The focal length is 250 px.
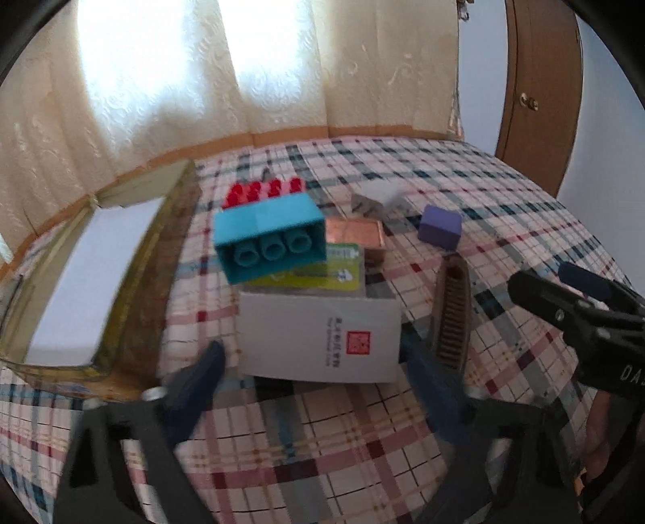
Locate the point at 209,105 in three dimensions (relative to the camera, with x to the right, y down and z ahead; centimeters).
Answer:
(-18.0, -28.9, 31.7)

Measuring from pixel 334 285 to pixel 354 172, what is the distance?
22.6cm

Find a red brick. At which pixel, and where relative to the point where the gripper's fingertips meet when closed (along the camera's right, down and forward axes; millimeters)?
(264,192), offset (-38, -98, 46)

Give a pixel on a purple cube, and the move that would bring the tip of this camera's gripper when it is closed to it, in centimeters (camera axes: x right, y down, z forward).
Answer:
[440, 227], offset (10.7, -7.7, 6.0)

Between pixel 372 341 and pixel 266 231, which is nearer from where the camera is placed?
pixel 372 341

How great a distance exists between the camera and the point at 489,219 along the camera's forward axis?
0.236 meters

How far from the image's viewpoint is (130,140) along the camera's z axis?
0.301 m

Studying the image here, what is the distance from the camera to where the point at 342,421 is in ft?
0.361

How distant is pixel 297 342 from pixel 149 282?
0.115 meters

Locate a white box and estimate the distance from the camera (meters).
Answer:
[319,337], 0.108 meters

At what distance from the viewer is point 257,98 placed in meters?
0.338

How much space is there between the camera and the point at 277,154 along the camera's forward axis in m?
0.373

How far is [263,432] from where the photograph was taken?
106mm

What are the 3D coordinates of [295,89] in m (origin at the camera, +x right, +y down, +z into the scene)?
(-0.035, -0.322, 0.335)

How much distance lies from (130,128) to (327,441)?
1.694ft

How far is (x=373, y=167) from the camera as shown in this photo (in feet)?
1.069

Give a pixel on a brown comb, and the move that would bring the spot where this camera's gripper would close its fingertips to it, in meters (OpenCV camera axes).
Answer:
[451, 318], offset (0.086, -0.008, 0.006)

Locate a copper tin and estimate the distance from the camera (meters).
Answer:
[356, 233], 0.188 meters

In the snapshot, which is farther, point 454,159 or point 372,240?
point 454,159

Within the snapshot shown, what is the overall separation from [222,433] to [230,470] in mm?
21

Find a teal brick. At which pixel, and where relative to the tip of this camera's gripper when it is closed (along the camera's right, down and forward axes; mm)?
[270,241], offset (-25, -54, 6)

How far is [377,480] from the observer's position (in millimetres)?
86

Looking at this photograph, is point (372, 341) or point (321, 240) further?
point (321, 240)
